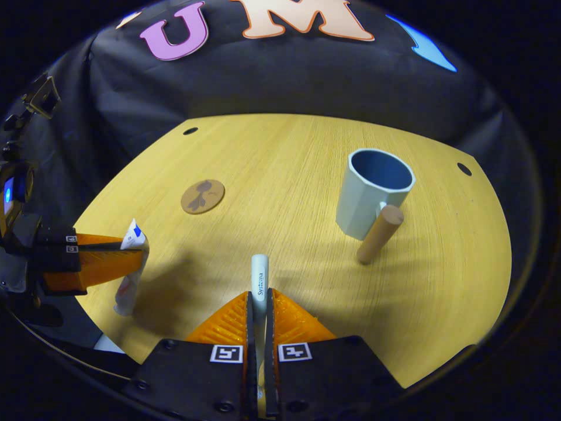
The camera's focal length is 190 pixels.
Q: What's the depth of the spot at x=354, y=200 in this frame?
Options: 19.3 centimetres | 4.5 centimetres | 9.3 centimetres
A: 19.3 centimetres
Q: Can you tell how far the spot at x=270, y=90 is from the camera?
Options: 104.3 centimetres | 70.1 centimetres | 31.6 centimetres | 47.1 centimetres
A: 47.1 centimetres
Q: I'm wondering how far the spot at x=180, y=201 is from the spot at x=228, y=104.
Options: 80.9 centimetres | 45.7 centimetres | 25.8 centimetres
A: 45.7 centimetres
Q: What's the depth of the spot at x=198, y=277 in this frame?
Options: 21.3 centimetres | 38.4 centimetres | 69.2 centimetres
A: 21.3 centimetres
Q: Where along the depth axis is the spot at x=176, y=243, counting from the camera?
Options: 36.7 centimetres | 25.0 centimetres
A: 25.0 centimetres
Q: I'd like to know which is nearer the camera: the spot at x=228, y=104 or the spot at x=317, y=96.
Options: the spot at x=228, y=104 | the spot at x=317, y=96
A: the spot at x=317, y=96
